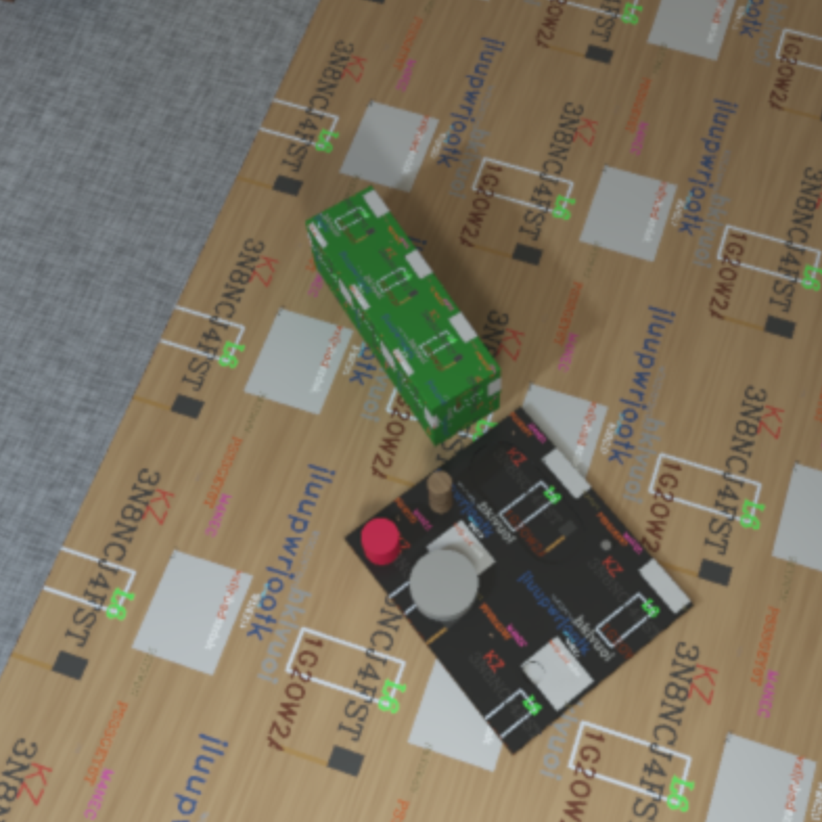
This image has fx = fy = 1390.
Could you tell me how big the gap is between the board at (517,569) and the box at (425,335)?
0.011 metres
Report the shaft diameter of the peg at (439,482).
0.019 metres
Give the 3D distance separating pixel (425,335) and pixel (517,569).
0.202 metres
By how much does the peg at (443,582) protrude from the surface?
0.015 metres
